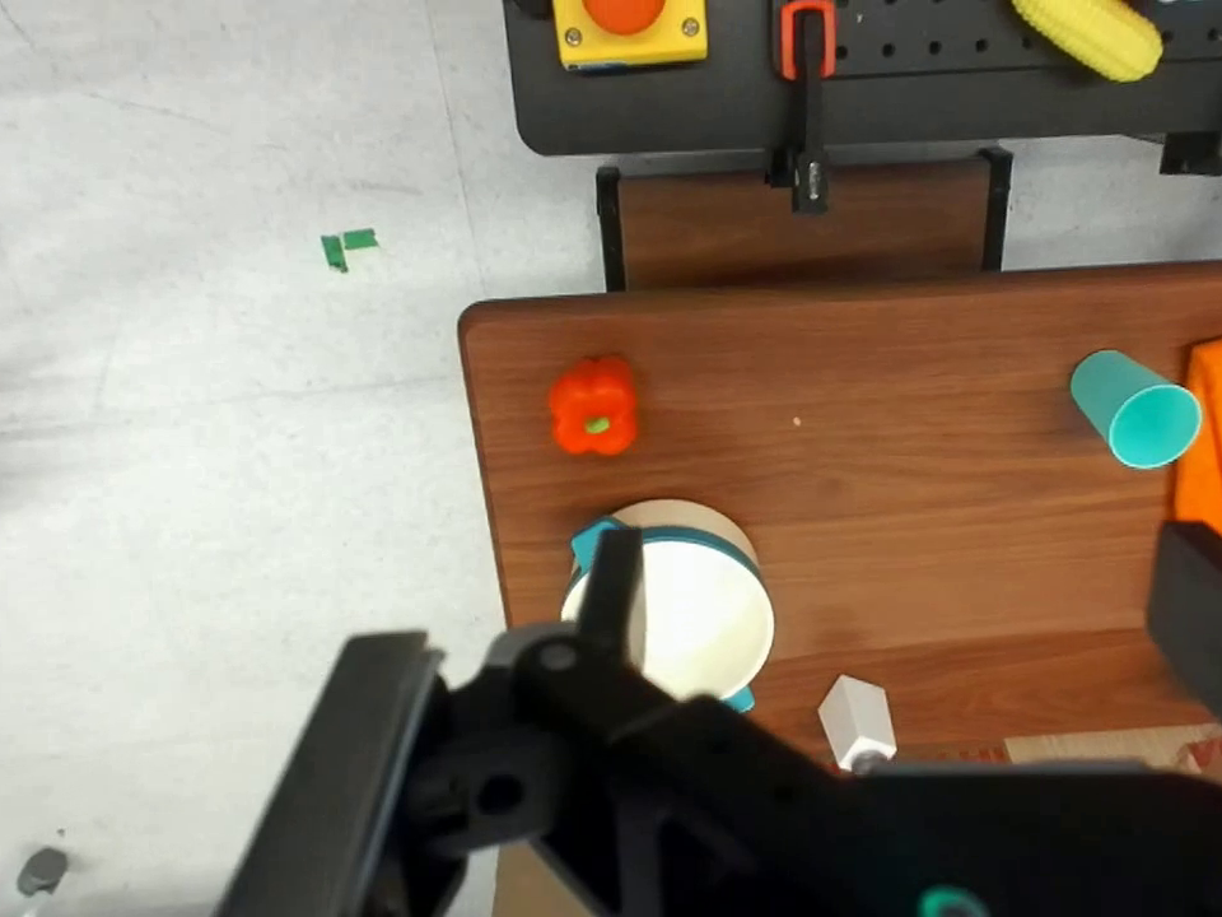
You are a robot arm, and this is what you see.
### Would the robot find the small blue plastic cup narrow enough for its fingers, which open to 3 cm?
No.

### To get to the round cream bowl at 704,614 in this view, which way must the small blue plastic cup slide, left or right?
left

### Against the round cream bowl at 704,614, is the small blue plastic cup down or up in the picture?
up

